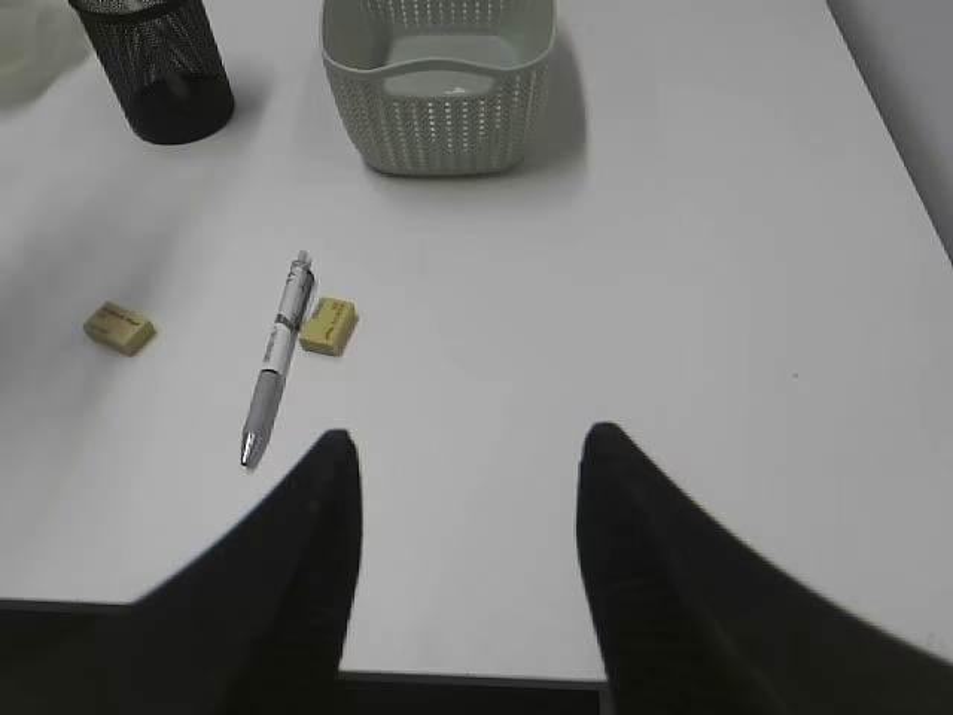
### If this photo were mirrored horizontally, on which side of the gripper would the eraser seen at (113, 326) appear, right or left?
Right

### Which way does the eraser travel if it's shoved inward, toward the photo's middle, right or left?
Right

